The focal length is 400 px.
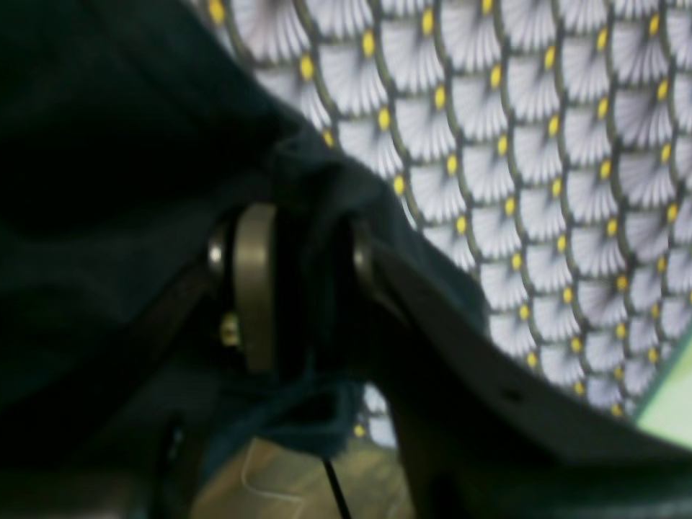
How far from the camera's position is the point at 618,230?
22.9 centimetres

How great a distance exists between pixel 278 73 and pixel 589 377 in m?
0.25

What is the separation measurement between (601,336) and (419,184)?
6.17 inches

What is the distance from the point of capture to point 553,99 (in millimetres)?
193

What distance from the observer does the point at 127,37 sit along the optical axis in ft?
0.42

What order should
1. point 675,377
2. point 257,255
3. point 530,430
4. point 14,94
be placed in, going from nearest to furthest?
point 530,430 → point 257,255 → point 14,94 → point 675,377

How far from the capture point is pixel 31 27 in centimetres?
11.7

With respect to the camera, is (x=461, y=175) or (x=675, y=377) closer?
(x=461, y=175)

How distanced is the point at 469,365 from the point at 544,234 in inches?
6.97

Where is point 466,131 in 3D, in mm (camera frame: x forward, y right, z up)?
(185, 53, 58)

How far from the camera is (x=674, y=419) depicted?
0.30 meters

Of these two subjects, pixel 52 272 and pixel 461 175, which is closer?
pixel 52 272

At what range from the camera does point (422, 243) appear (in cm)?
19.4

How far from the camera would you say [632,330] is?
25.7cm

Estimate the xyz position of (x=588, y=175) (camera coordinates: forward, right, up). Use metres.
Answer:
(0.213, 0.121, 0.042)

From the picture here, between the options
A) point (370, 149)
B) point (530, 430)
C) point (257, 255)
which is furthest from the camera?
point (370, 149)

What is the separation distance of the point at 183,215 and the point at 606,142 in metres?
0.20

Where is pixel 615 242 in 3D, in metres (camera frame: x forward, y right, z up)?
(0.231, 0.145, 0.009)

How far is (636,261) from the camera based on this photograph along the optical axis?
24.0 cm

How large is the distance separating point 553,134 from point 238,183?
151mm

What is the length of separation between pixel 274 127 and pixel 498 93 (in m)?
0.10

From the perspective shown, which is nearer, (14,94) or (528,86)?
(14,94)

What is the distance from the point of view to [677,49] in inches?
8.05
